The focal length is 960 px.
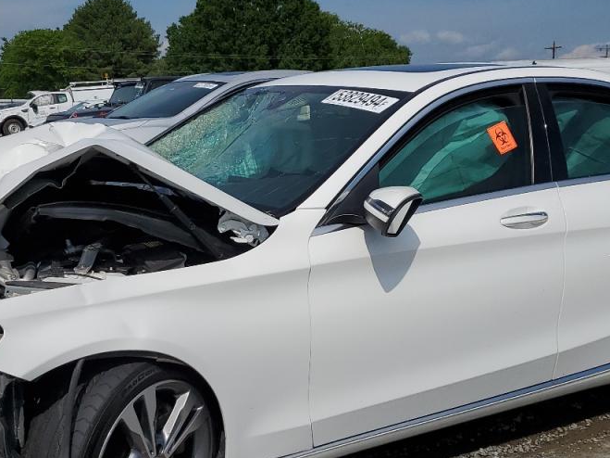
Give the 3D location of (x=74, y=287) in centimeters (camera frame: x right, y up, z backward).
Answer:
(-77, -20, -318)

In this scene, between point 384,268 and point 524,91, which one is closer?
point 384,268

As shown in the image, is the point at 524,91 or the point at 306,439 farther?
the point at 524,91

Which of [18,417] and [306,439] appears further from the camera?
[306,439]

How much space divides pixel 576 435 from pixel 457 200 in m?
1.56

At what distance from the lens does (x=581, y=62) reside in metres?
5.34

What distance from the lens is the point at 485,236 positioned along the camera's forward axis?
13.5 feet

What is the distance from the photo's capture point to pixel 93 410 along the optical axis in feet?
10.1

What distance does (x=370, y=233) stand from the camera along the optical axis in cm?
377

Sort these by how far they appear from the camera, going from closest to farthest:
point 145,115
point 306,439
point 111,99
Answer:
point 306,439
point 145,115
point 111,99

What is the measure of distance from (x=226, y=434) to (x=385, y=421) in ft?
2.42

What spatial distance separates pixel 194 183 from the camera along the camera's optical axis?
11.7 ft

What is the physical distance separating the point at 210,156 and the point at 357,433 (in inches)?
59.7

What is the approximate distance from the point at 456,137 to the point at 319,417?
4.56 ft

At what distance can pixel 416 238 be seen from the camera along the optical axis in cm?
389

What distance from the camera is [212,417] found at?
345 centimetres

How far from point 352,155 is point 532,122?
1026 millimetres

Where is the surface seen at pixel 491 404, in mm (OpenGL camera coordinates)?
(815, -770, -4224)

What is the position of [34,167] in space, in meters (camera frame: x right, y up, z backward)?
(-1.00, 0.23, -3.54)

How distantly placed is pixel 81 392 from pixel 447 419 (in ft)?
5.53

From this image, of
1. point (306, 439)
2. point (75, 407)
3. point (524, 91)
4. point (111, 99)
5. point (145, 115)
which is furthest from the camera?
point (111, 99)

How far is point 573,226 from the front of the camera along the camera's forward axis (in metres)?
4.40

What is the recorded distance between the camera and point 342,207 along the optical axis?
3756 mm
